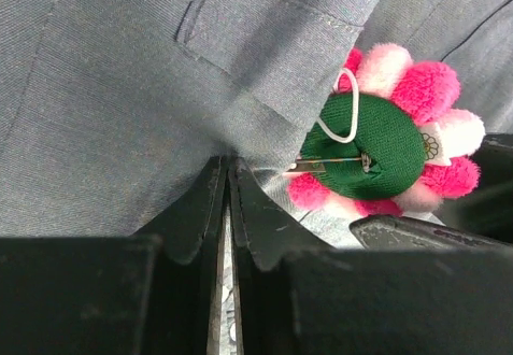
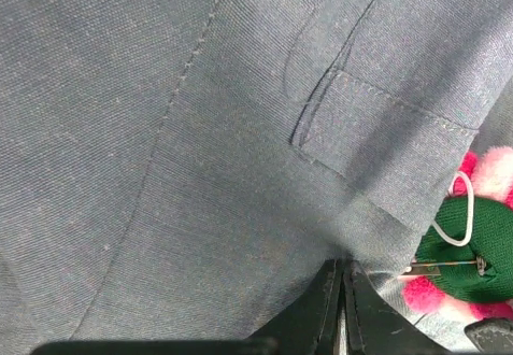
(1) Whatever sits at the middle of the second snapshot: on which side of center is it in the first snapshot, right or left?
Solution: left
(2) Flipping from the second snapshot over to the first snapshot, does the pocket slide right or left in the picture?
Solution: left
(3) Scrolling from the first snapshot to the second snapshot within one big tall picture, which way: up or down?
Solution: up
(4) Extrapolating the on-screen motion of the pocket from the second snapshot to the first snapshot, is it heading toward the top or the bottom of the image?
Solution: the top
